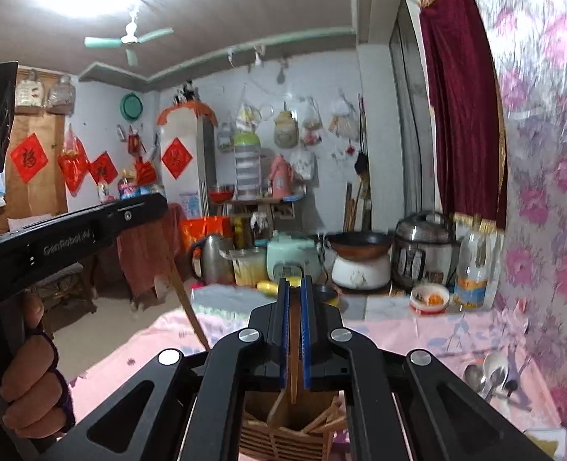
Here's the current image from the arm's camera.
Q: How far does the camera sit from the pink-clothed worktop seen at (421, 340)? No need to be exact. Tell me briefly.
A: Somewhere near 0.5 m.
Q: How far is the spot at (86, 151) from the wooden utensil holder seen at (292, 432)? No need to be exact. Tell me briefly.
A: Straight line: 2.9 m.
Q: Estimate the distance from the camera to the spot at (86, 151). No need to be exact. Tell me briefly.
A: 2.0 m or so.
